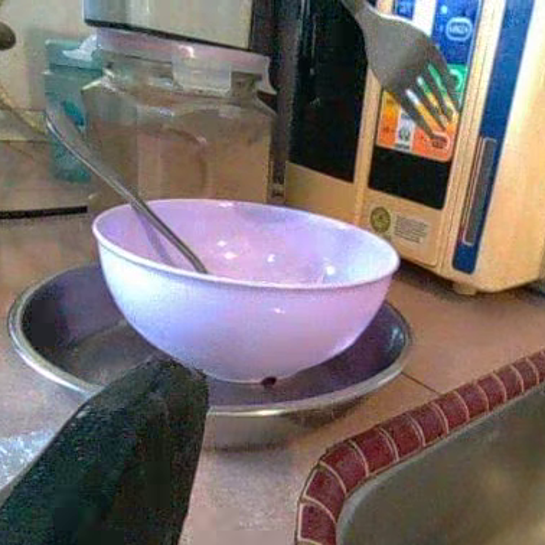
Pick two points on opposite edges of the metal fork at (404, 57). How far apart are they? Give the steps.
Physical size ≈ 2.4 cm
Endpoints: (376, 77), (431, 40)
Size in the image = √((431 − 376)² + (77 − 40)²) = 66 px
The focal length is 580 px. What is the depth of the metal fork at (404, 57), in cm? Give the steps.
Distance from the camera = focal length × physical size ÷ size in the image = 580 × 2.4 ÷ 66 = 21.1 cm
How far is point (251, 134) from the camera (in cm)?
41.8
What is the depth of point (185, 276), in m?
0.22
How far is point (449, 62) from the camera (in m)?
0.37
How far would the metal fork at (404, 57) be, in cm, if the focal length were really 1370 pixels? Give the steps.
Distance from the camera = focal length × physical size ÷ size in the image = 1370 × 2.4 ÷ 66 = 49.8 cm
